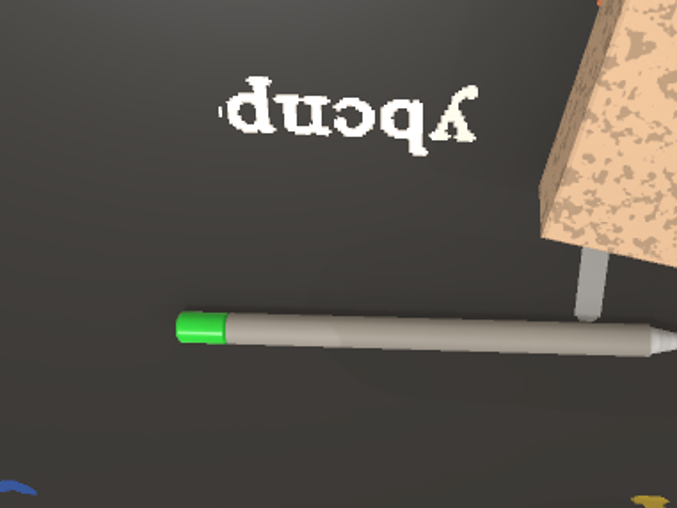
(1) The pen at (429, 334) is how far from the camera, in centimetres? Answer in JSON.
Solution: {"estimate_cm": 27.2}
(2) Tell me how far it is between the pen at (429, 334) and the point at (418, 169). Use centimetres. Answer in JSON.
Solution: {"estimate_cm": 4.9}
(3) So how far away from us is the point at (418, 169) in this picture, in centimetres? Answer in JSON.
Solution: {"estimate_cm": 24.9}
